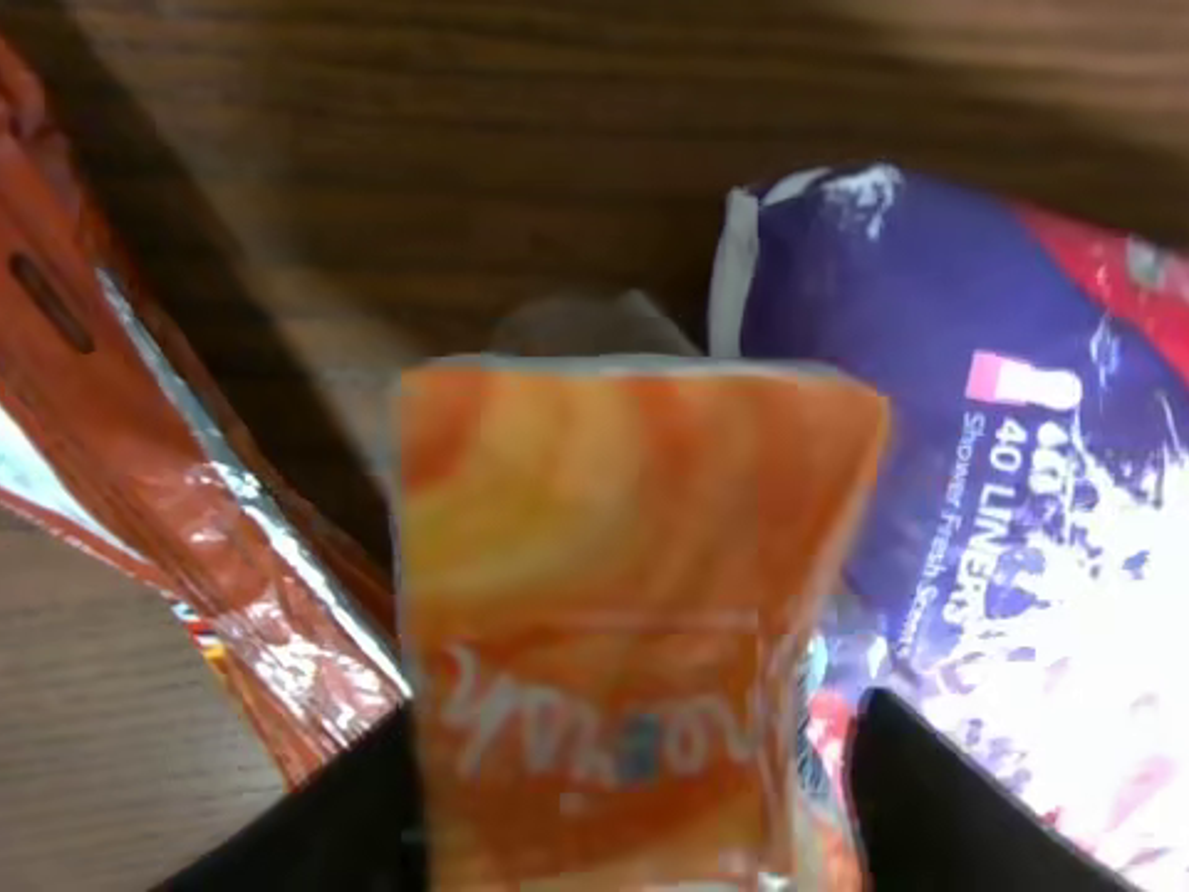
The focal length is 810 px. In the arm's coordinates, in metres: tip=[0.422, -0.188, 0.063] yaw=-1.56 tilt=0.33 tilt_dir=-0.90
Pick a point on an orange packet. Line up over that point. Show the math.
Orange packet: at (627, 595)
Going straight down, the gripper lands at: (636, 730)
Error right in the image ≈ -0.005 m
Error up in the image ≈ 0.025 m
Image right, in the arm's axes = (cos(yaw), sin(yaw)) = (cos(-1.56), sin(-1.56)) = (0.011, -1.000)
Image up, in the arm's axes = (-sin(yaw), cos(yaw)) = (1.000, 0.011)
Move = error right · image right + error up · image up = -0.005 · (0.011, -1.000) + 0.025 · (1.000, 0.011) = (0.025, 0.005) m
Goal = tip + move = (0.422, -0.188) + (0.025, 0.005) = (0.447, -0.183) m
Distance to move = √(0.025² + 0.005²) = 0.025 m
Lined up already (within 0.02 m)? 0.025 ≥ 0.02, so no
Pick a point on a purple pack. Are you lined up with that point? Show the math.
Purple pack: at (1086, 499)
Going straight down, the gripper lands at: (636, 730)
Error right in the image ≈ 0.062 m
Error up in the image ≈ 0.023 m
Image right, in the arm's axes = (cos(yaw), sin(yaw)) = (cos(-1.56), sin(-1.56)) = (0.011, -1.000)
Image up, in the arm's axes = (-sin(yaw), cos(yaw)) = (1.000, 0.011)
Move = error right · image right + error up · image up = 0.062 · (0.011, -1.000) + 0.023 · (1.000, 0.011) = (0.024, -0.062) m
Goal = tip + move = (0.422, -0.188) + (0.024, -0.062) = (0.446, -0.250) m
Distance to move = √(0.024² + (-0.062)²) = 0.066 m
Lined up (within 0.02 m)? 0.066 ≥ 0.02, so no
